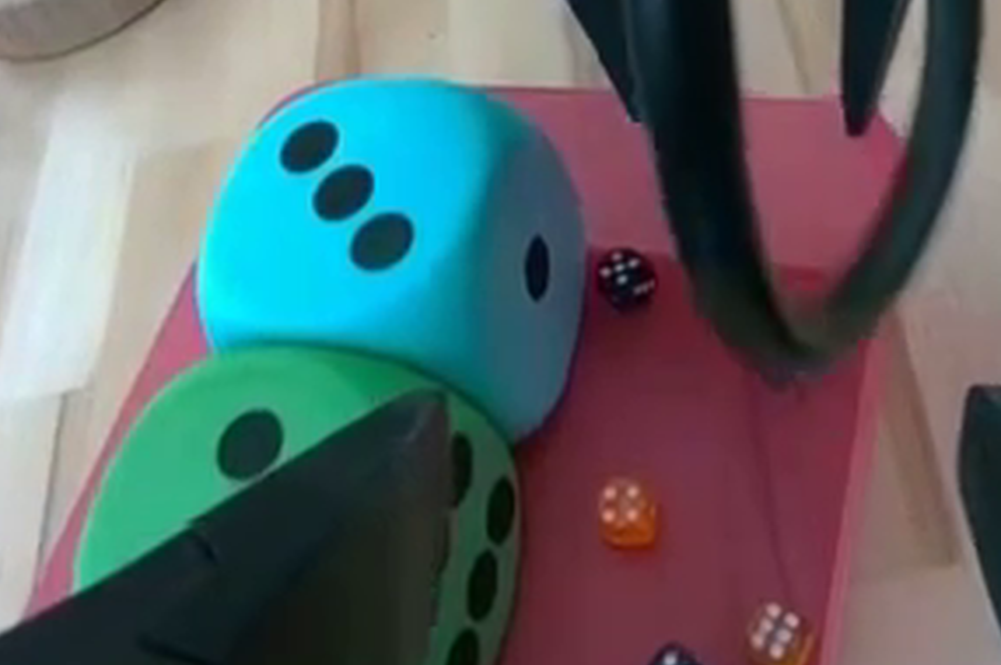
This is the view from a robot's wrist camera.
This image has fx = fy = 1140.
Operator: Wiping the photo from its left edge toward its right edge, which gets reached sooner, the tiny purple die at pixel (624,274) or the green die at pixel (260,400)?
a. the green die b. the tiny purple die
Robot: a
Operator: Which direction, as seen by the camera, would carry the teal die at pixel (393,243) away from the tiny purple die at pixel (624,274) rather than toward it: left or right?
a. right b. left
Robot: b
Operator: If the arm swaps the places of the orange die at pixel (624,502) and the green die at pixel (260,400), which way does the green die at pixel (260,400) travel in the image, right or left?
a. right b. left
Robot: a
